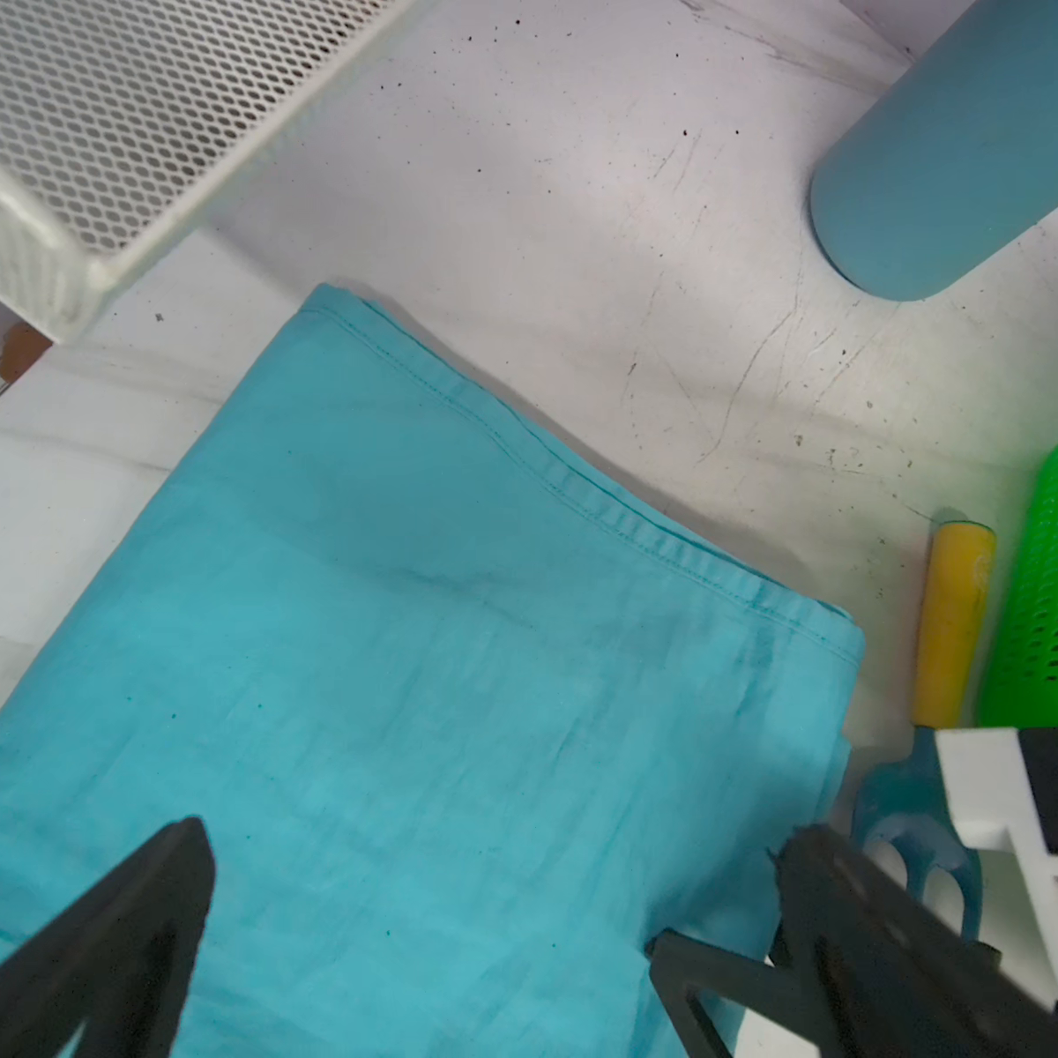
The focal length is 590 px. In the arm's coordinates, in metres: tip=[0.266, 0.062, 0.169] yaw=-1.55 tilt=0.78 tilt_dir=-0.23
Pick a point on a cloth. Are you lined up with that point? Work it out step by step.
Cloth: pixel (485, 714)
Where the gripper would land if lowered vertically: (427, 773)
Offset right in the picture ≈ 0.020 m
Offset up in the picture ≈ 0.019 m
Picture right, in the arm's axes = (cos(yaw), sin(yaw)) = (cos(-1.55), sin(-1.55)) = (0.021, -1.000)
Picture up, in the arm's axes = (-sin(yaw), cos(yaw)) = (1.000, 0.021)
Move = offset right × picture right + offset up × picture up = 0.020 × (0.021, -1.000) + 0.019 × (1.000, 0.021) = (0.019, -0.020) m
New position = tip + move = (0.266, 0.062) + (0.019, -0.020) = (0.285, 0.042) m
Length of the move = √(0.019² + (-0.020)²) = 0.028 m
Lined up (within 0.02 m)? 0.028 ≥ 0.02, so no
